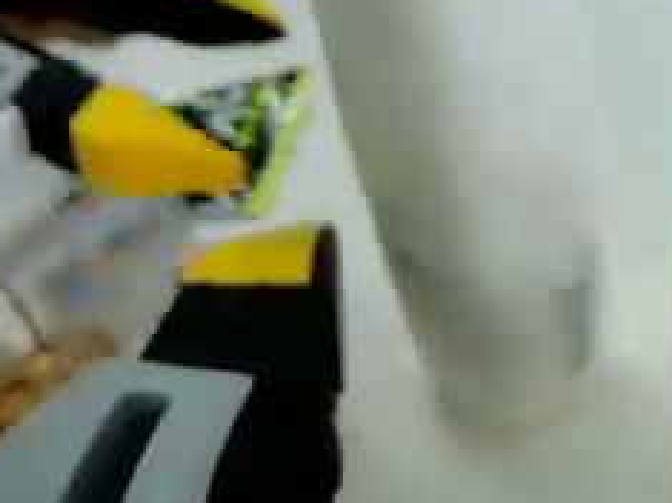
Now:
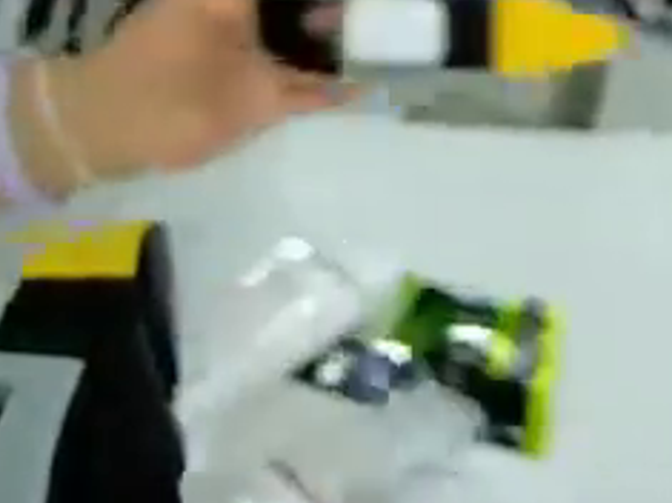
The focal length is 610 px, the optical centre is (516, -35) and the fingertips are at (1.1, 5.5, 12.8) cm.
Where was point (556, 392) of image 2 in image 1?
[303, 134]
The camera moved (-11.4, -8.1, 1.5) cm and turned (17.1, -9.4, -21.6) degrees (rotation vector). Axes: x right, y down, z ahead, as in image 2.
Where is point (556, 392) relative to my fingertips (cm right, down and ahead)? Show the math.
Same point in image 1: (303, 134)
Lens distortion: too large to triangulate
Depth by eye ~ 23.7 cm
Right of the camera ~ 1.9 cm
Down from the camera ~ 20.3 cm
Offset = (right, down, depth) - fingertips = (1.9, 20.3, 23.7) - (1.1, 5.5, 12.8) = (0.8, 14.8, 10.9) cm
Would closing now pinch that exact spot? no
